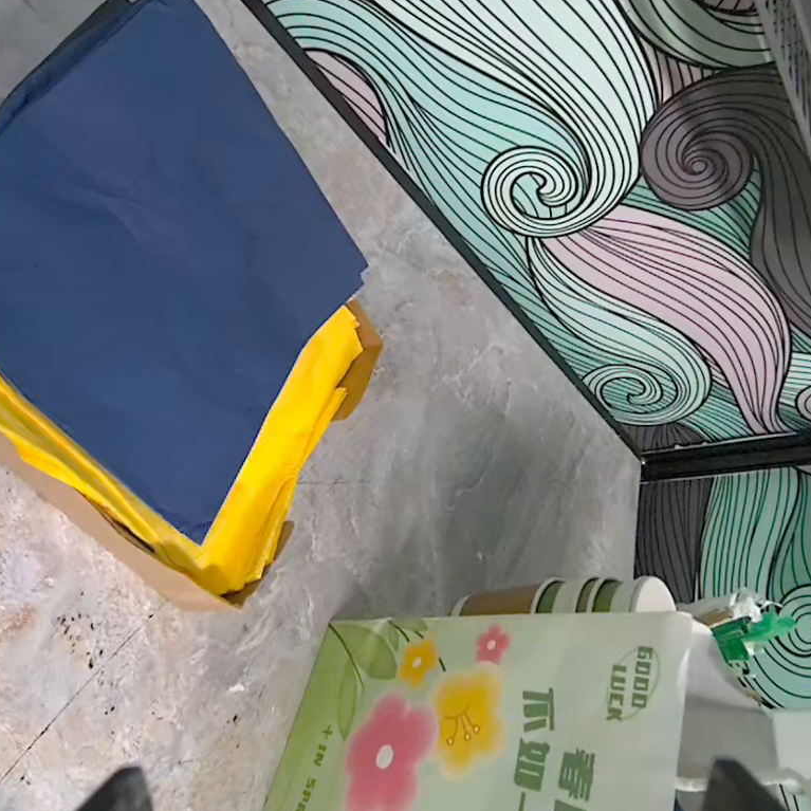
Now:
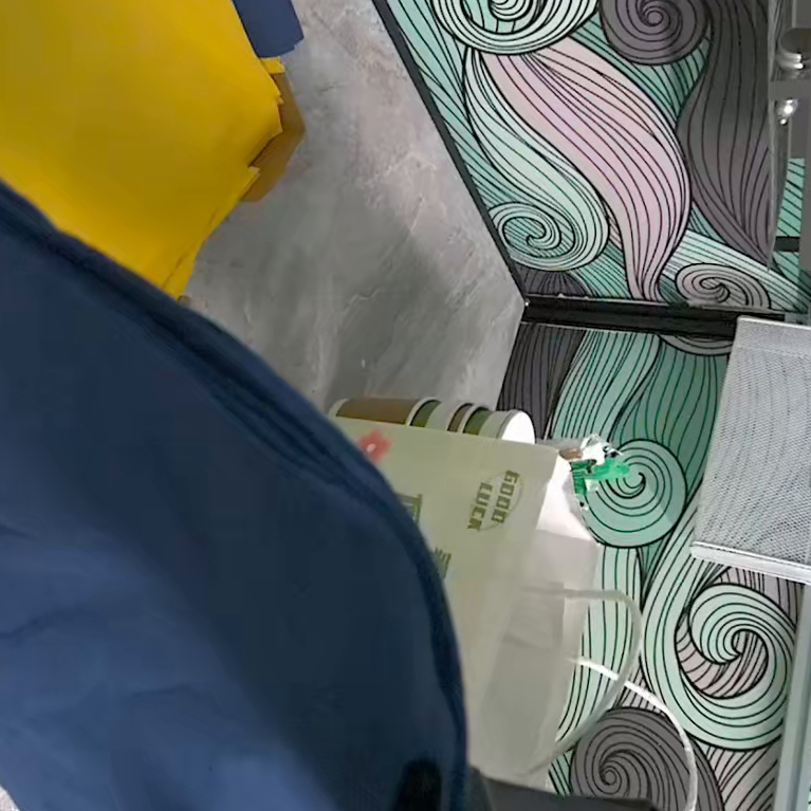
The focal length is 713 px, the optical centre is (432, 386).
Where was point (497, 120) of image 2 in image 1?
[570, 294]
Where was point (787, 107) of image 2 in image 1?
out of view
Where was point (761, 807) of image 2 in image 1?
out of view
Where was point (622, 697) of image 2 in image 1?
out of view
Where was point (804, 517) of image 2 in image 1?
out of view
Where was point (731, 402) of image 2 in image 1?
out of view
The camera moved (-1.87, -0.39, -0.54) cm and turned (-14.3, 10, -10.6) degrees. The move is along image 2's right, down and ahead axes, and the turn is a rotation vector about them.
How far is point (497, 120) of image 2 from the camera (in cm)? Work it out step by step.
Match in image 1: (570, 294)
Lens distortion: small, but non-square pixels can throw off triangulation
Depth by eye ≈ 78.3 cm
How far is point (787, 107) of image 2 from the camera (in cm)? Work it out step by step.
Match in image 1: out of view, so can't triangulate
Depth by eye ≈ 46.6 cm
